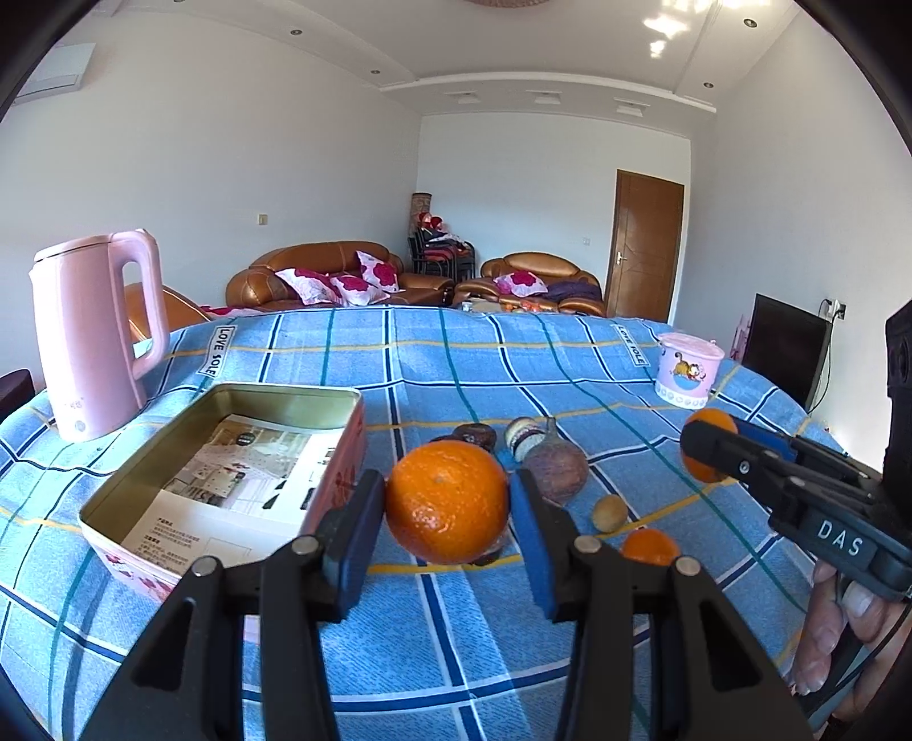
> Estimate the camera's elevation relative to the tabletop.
16.7 centimetres
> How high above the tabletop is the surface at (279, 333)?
3.8 centimetres
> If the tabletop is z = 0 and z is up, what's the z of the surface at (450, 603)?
0.0 centimetres
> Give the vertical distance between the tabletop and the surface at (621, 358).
1.7 centimetres
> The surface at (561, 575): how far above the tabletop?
10.2 centimetres
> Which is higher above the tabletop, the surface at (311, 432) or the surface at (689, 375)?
the surface at (689, 375)
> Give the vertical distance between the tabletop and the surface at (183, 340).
4.1 centimetres
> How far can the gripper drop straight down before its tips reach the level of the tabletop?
8.0 centimetres
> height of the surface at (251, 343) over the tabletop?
3.2 centimetres
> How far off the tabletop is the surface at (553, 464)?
3.2 centimetres
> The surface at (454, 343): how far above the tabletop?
2.5 centimetres
